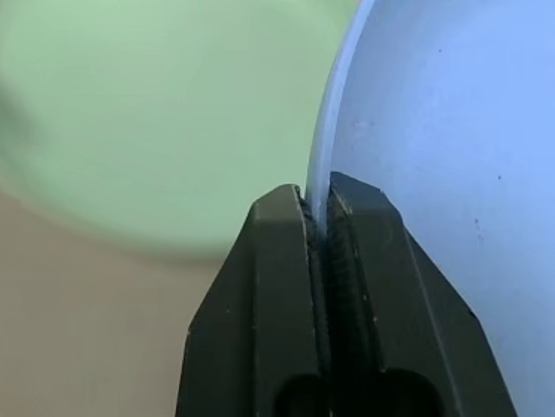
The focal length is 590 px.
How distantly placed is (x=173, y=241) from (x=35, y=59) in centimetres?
10.1

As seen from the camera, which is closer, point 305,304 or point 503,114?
point 305,304

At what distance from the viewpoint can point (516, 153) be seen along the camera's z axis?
13.8cm

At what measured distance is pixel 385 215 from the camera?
79 mm

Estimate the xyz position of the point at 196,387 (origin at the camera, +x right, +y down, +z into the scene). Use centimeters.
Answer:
(-0.8, 1.9, 6.3)

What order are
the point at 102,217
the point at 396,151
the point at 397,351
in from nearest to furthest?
1. the point at 397,351
2. the point at 396,151
3. the point at 102,217

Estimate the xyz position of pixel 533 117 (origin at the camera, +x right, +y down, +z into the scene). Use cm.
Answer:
(6.2, -2.2, 14.3)

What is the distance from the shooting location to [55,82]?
0.746ft

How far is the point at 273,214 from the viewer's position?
0.268ft

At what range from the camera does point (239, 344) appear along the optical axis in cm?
6.6

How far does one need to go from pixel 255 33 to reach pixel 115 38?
67 mm

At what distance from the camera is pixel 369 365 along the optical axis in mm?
65

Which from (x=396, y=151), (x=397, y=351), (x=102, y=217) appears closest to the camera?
(x=397, y=351)

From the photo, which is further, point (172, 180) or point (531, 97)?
point (172, 180)

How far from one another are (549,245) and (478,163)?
0.026m

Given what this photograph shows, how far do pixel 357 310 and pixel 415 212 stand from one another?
2.26 inches

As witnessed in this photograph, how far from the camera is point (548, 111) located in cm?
14.5

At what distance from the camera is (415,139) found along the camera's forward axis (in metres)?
0.126

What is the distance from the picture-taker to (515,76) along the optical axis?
0.142 m

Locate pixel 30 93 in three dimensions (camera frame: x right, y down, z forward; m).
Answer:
(-0.094, -0.044, 0.219)

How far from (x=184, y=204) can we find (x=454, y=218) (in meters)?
0.109

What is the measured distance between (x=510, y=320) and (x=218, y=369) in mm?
84

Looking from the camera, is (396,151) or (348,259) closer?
(348,259)
